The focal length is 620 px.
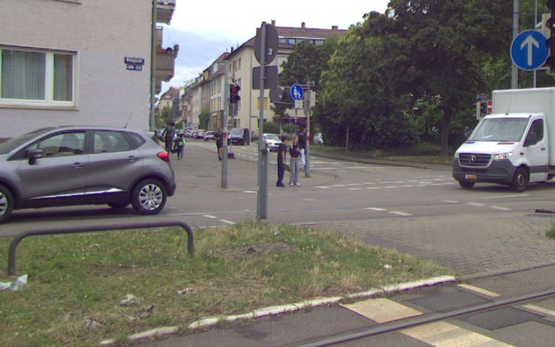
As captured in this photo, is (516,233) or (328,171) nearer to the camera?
(516,233)

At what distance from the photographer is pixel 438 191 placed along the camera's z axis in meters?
15.4

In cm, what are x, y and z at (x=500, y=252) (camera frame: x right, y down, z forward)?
(277, 94, 761)

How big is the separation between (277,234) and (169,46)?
21.4 m

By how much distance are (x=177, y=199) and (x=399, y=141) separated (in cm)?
3134

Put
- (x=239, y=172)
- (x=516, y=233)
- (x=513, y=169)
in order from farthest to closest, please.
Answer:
(x=239, y=172) > (x=513, y=169) > (x=516, y=233)

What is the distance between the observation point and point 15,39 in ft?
54.0

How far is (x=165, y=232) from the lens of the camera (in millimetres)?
8126

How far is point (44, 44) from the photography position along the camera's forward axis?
16.9m

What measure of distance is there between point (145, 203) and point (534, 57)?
24.9 feet

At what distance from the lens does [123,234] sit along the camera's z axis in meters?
8.02

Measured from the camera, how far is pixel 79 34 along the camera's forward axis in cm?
1734

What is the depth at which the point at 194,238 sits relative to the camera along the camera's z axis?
7949 millimetres

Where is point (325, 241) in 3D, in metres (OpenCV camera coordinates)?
(0.62, 0.83, 7.92)

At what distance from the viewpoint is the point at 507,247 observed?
7951 mm

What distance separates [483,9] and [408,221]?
24.2 meters

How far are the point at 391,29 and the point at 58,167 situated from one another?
107 ft

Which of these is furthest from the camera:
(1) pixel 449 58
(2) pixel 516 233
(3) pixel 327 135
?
(3) pixel 327 135

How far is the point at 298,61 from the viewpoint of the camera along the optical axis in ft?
188

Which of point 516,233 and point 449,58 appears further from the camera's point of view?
point 449,58

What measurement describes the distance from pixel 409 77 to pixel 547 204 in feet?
76.2

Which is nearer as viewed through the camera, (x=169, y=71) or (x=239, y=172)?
(x=239, y=172)

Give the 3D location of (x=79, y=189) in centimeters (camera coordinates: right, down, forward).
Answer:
(-333, 25, 1064)
